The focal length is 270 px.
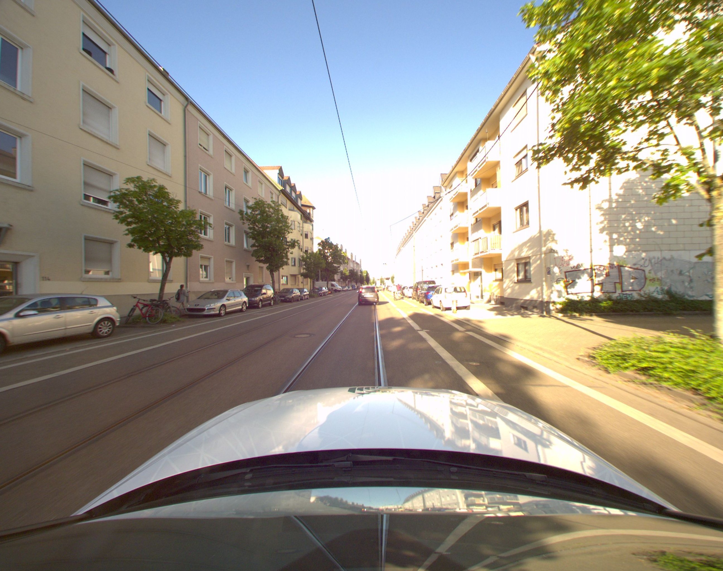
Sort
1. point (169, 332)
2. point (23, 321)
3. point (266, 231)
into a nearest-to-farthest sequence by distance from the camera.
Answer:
point (23, 321) → point (169, 332) → point (266, 231)

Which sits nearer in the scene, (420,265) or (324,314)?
(324,314)

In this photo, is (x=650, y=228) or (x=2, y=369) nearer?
(x=2, y=369)

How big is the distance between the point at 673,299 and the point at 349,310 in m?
14.9

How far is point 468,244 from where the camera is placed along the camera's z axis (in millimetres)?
23837

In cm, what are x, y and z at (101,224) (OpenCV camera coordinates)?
(-1195, -267, 1222)

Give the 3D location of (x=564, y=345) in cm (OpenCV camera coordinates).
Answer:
(476, 146, 652)

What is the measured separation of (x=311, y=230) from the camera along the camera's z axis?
4980 centimetres

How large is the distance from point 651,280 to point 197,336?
1788 cm

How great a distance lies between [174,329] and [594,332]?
47.0 feet

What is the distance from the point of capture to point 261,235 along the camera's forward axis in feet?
82.6

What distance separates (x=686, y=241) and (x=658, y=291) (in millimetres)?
2431

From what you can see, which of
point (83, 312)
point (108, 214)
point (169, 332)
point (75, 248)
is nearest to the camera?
point (83, 312)

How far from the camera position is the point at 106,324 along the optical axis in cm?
875

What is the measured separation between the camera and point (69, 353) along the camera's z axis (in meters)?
6.85

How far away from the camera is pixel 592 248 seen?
11717mm

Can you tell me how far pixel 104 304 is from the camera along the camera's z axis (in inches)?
349

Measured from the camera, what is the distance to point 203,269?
65.1ft

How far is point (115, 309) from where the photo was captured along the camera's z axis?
917 cm

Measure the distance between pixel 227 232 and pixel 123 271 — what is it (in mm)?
11317

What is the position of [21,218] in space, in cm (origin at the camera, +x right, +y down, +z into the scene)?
(-1202, -226, 941)

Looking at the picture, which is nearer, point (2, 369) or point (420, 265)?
point (2, 369)

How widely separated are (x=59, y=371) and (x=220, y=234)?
18.6m
